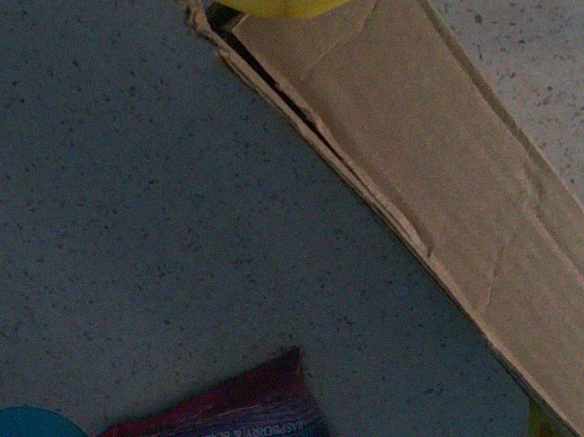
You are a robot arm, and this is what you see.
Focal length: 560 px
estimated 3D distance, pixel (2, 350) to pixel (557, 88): 31.5 cm
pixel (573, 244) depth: 12.9 cm
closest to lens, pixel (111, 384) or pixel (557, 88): pixel (557, 88)
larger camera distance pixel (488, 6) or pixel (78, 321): pixel (78, 321)
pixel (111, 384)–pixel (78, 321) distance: 4.1 cm
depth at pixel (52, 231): 28.3 cm
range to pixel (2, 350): 30.6 cm
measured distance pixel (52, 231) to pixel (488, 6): 23.5 cm
